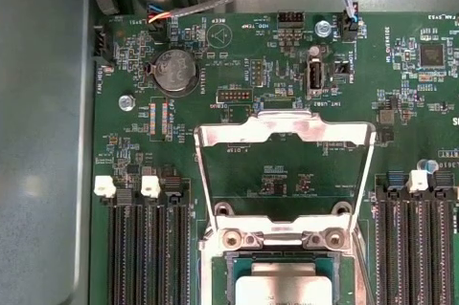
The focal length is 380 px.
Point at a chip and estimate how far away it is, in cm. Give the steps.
Position in the image: (430, 52)
Edge pixels: (420, 55), (444, 55)
Span in pixels = 444 - 420 = 24 px
True span ≈ 1.1 cm
Depth = focal length × true span / span in pixels = 380 × 1.1 / 24 = 17.4 cm
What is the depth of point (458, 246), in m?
0.17
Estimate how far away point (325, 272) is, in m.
0.17
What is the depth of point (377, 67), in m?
0.18
